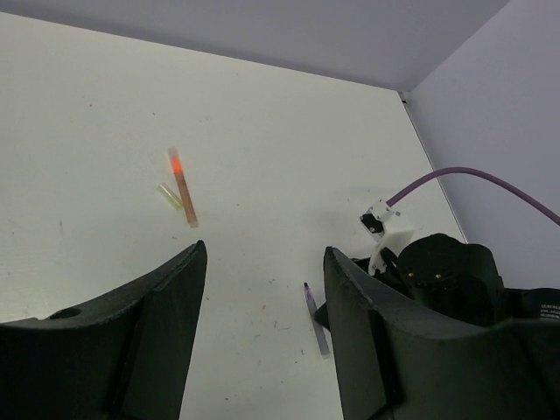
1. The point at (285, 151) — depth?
59.4 cm.
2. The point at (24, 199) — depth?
37.9 cm.
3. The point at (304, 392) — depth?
43.7 cm.
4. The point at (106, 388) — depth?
6.7 cm.
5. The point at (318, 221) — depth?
56.5 cm.
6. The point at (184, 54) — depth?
57.7 cm.
